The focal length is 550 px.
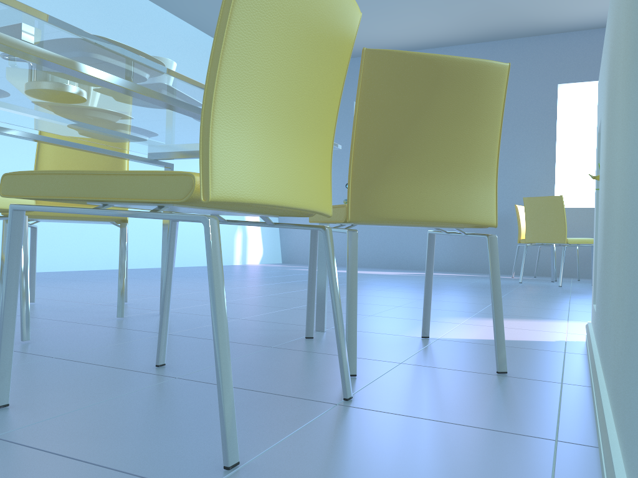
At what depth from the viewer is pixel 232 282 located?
3.59 m

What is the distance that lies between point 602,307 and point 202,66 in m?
5.47

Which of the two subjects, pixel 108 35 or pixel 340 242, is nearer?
pixel 108 35

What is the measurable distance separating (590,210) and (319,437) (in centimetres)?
546

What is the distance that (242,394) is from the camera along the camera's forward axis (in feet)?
3.32

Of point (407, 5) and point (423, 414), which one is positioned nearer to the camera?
point (423, 414)

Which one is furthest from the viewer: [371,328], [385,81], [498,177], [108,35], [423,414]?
[498,177]

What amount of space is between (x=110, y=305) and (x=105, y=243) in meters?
2.48

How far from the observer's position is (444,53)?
242 inches

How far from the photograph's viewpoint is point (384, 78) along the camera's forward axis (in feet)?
3.88

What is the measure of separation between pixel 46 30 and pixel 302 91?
0.38 metres

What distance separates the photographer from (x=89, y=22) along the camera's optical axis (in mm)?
4476

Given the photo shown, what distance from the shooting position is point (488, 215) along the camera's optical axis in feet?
4.19

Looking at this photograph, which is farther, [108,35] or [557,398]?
[108,35]

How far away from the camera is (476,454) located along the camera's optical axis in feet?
2.48

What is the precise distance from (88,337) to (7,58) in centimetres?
84

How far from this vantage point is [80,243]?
432cm

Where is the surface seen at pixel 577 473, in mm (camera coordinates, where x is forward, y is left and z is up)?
(702, -329, -298)

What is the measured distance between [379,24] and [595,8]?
1.99 m

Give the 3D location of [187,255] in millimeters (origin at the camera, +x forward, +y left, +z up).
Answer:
(5417, 1286, -162)

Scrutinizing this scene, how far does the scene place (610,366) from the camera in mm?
801

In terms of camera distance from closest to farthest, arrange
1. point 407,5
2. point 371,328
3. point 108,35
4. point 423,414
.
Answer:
1. point 423,414
2. point 371,328
3. point 108,35
4. point 407,5

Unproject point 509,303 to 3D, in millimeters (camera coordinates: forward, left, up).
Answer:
(2826, -977, -330)
